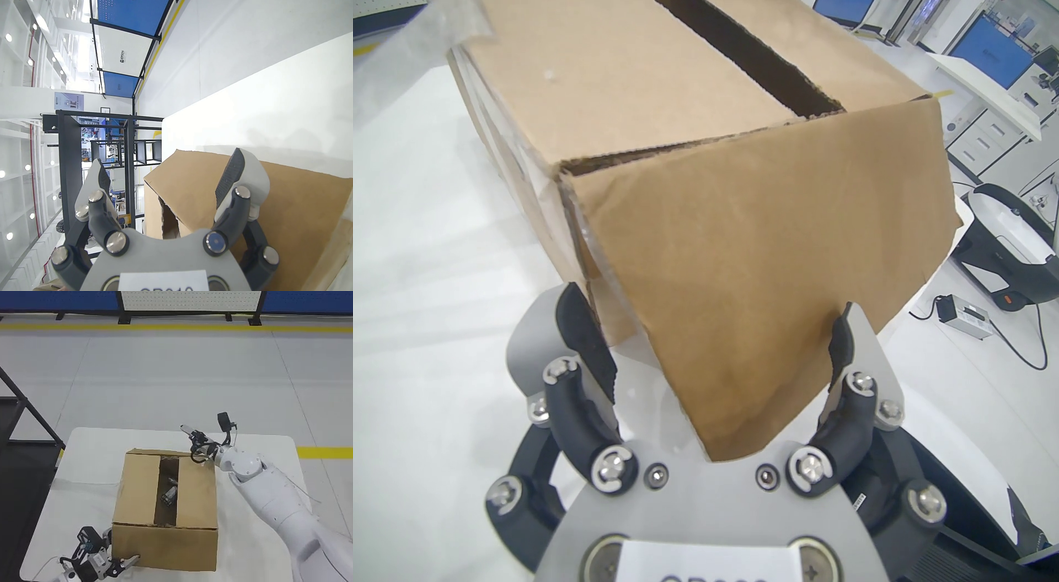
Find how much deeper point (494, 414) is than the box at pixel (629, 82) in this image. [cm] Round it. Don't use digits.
Seven centimetres
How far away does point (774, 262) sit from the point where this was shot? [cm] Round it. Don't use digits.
Ten centimetres
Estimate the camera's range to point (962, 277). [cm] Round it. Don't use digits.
One hundred forty-one centimetres
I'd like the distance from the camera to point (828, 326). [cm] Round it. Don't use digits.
Thirteen centimetres
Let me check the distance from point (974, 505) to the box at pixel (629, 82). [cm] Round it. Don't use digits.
Eighty-one centimetres
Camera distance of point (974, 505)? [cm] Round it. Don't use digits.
Forty-four centimetres
